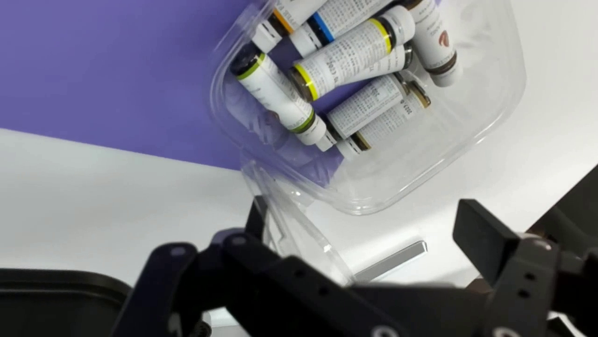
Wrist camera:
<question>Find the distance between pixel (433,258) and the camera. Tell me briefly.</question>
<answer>From the lens, pixel (433,258) is about 19.4 inches away.</answer>
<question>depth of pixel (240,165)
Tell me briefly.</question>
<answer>The camera depth at pixel (240,165) is 11.3 inches.</answer>
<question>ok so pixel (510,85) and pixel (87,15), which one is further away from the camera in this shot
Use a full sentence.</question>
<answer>Given pixel (510,85) and pixel (87,15), the farther one from the lens is pixel (510,85).</answer>
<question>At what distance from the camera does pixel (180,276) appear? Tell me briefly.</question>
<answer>Pixel (180,276) lies at roughly 3.8 inches from the camera.</answer>
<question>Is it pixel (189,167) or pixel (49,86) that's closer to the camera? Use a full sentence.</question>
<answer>Of pixel (189,167) and pixel (49,86), the lower depth value goes to pixel (49,86).</answer>
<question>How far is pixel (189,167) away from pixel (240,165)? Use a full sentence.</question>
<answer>The real-world distance between pixel (189,167) and pixel (240,165) is approximately 1.6 inches.</answer>
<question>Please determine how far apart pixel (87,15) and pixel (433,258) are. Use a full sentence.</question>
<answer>The segment joining pixel (87,15) and pixel (433,258) has a length of 19.0 inches.</answer>
